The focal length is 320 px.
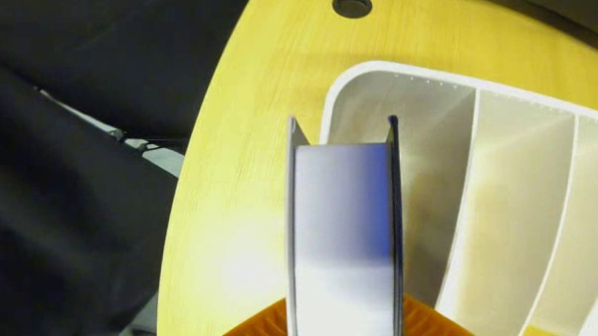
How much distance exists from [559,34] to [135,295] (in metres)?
1.254

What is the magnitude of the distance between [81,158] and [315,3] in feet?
1.574

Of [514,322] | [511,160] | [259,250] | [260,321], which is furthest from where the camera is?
[259,250]

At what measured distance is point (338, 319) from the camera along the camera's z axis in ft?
0.325

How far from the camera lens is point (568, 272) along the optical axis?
21.1 cm

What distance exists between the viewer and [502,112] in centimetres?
19.2

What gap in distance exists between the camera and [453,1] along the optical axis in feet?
1.291

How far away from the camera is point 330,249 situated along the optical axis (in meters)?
0.108

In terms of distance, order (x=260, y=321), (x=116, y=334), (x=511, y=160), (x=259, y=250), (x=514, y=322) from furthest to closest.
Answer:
(x=116, y=334), (x=259, y=250), (x=511, y=160), (x=514, y=322), (x=260, y=321)

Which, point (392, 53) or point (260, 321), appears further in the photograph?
point (392, 53)

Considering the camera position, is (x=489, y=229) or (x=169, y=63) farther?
(x=169, y=63)

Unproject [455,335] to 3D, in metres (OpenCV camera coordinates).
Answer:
(0.055, 0.072, 0.092)

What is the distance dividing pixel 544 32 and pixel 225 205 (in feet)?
1.909

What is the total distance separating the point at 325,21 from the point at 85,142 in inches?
17.73

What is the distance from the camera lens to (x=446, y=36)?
1.258 feet

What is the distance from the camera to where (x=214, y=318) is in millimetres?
326

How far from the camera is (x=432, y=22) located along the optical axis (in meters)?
0.390

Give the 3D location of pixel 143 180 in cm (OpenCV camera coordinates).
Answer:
(-33.5, 3.1, 62.8)

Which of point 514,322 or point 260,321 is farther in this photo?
point 514,322

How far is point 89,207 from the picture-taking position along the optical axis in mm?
526

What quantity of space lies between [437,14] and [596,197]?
1.189 feet

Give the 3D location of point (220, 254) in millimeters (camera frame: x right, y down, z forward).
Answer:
(-90, 109, 337)

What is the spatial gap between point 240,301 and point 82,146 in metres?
0.396
